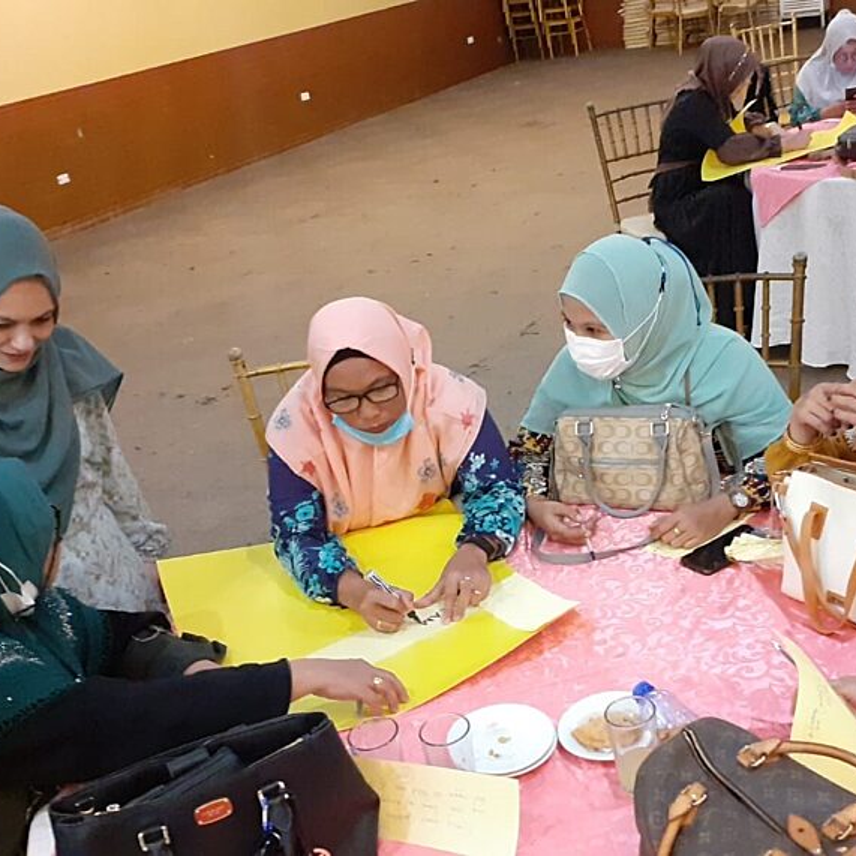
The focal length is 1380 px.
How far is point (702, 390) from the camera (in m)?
2.371
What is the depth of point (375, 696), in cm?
181.0
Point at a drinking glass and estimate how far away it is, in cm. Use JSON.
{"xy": [631, 735], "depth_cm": 166.2}
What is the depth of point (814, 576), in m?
1.849
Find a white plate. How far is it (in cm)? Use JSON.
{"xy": [507, 739], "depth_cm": 173.7}
